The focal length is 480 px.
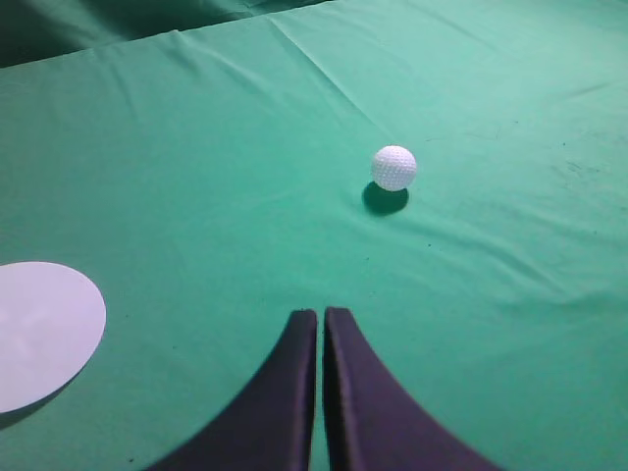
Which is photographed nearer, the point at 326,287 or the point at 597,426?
the point at 597,426

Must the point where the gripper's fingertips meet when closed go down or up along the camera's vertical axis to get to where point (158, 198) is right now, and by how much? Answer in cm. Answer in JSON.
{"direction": "up", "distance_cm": 5.0}

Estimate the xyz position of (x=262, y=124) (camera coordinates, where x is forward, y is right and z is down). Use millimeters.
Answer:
(509, -54, -100)

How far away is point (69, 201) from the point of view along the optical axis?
1.391 ft

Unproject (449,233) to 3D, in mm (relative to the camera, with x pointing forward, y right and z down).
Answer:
(401, 113, 11)

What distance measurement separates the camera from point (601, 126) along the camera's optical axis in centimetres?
50.9

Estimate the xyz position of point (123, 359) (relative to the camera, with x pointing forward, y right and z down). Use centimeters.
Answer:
(32.1, -12.6, 9.3)

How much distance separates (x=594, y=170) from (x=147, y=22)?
22.62 inches

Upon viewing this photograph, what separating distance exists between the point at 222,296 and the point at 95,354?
0.090 m

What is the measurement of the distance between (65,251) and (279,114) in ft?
0.827

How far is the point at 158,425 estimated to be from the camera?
291mm

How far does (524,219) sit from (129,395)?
13.08 inches

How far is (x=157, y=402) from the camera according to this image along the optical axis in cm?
30.0

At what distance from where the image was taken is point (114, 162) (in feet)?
1.515

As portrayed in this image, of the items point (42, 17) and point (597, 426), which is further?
point (42, 17)

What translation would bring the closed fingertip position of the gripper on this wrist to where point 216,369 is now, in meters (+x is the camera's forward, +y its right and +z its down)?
(0.196, -0.066, 0.066)

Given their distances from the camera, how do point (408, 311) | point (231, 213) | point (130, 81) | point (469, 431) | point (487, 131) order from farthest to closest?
point (130, 81) > point (487, 131) > point (231, 213) > point (408, 311) > point (469, 431)

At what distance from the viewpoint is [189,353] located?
0.324 metres

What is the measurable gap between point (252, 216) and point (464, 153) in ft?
0.719

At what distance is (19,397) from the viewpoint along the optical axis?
0.296m

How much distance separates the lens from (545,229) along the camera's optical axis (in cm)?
40.5

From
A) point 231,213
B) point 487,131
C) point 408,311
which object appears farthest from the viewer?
point 487,131

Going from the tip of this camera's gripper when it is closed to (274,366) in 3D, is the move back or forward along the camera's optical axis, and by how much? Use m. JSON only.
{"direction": "back", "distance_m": 0.032}

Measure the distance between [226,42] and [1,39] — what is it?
26.8cm

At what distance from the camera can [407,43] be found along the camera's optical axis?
0.638 m

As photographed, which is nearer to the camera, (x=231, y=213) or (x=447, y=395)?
(x=447, y=395)

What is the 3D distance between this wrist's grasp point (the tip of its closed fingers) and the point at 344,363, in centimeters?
3.1
